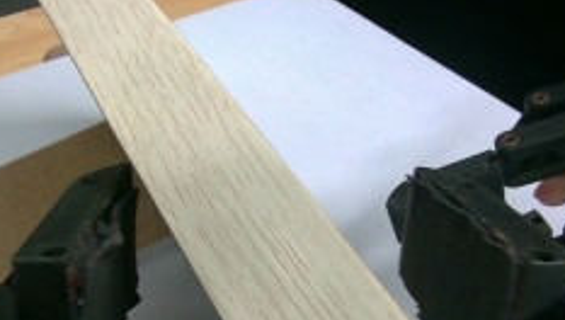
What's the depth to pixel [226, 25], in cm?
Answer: 47.1 cm
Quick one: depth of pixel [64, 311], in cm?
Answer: 6.7 cm
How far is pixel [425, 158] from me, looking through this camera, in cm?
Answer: 39.5 cm
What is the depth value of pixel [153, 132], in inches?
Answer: 4.5 in
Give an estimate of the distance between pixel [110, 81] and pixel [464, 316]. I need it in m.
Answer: 0.095 m
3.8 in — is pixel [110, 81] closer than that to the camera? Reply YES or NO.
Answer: NO
